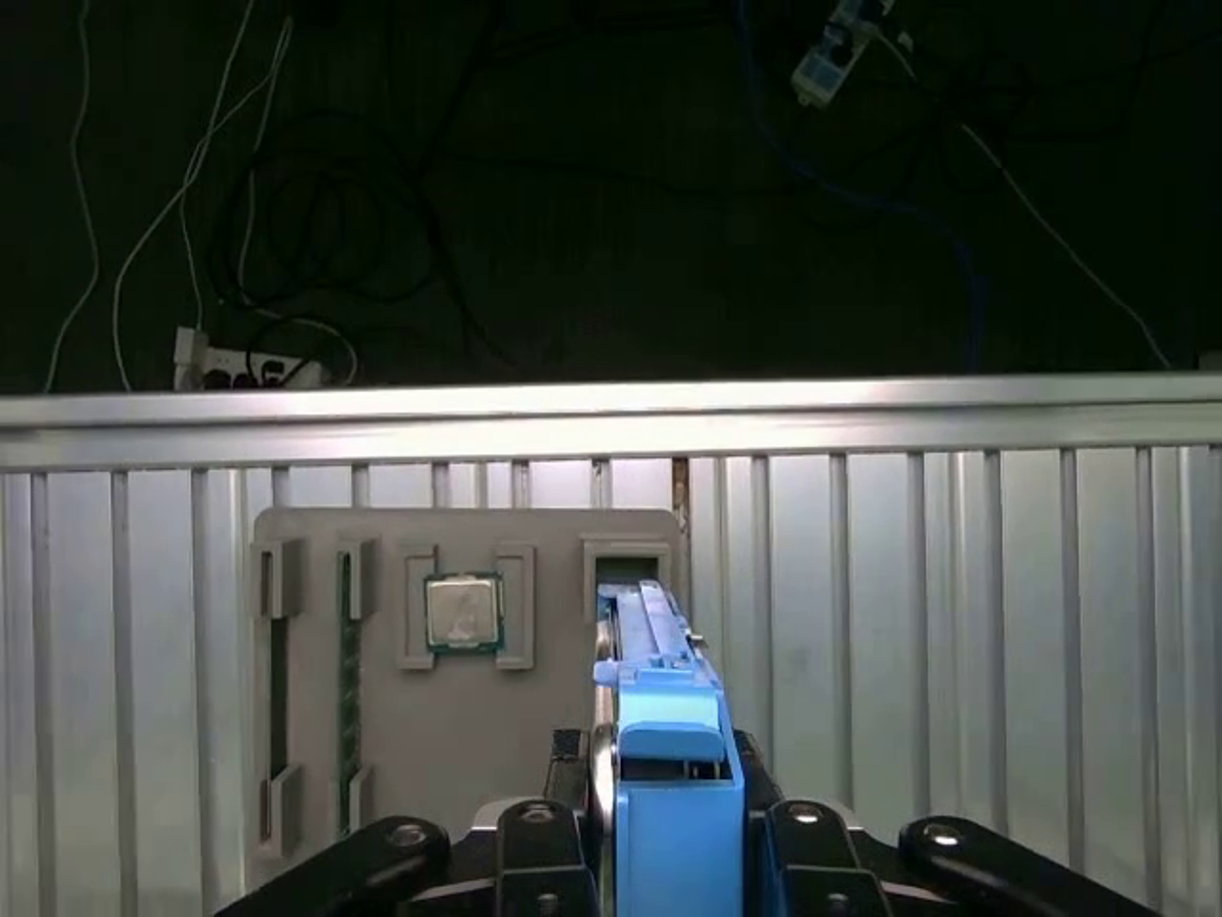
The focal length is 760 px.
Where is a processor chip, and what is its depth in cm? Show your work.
Location: (461, 602)
Opposite edges: (426, 613), (501, 613)
Apparent size = 501 − 426 = 75 px
True size ≈ 3.5 cm
Depth = focal length × true size ÷ apparent size = 760 × 3.5 ÷ 75 = 35.5 cm
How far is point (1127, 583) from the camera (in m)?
0.385
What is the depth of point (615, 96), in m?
1.206
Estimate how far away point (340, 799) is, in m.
0.343
